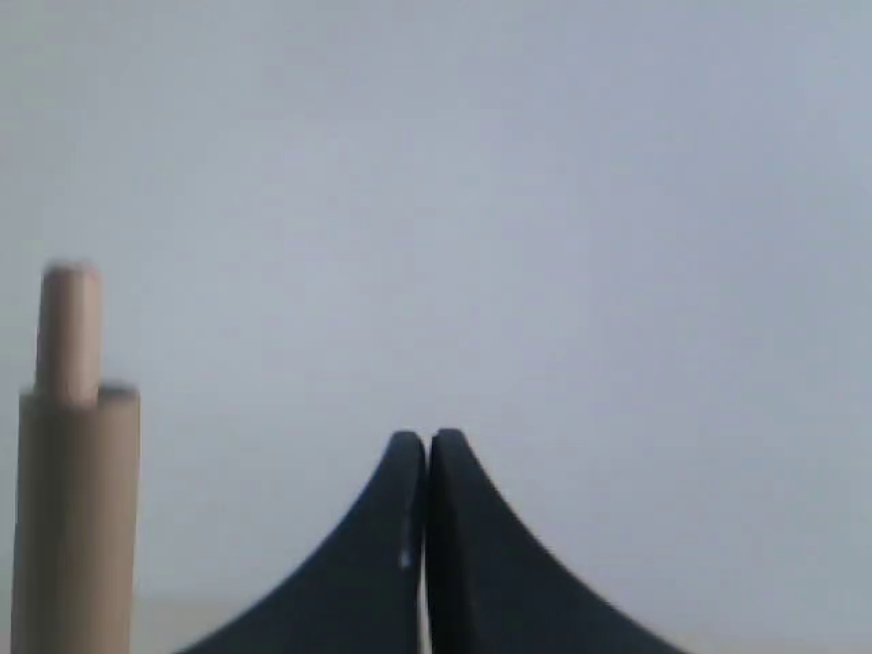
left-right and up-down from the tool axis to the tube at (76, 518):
Left by 15 cm, down by 12 cm.
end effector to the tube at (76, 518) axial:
14 cm.
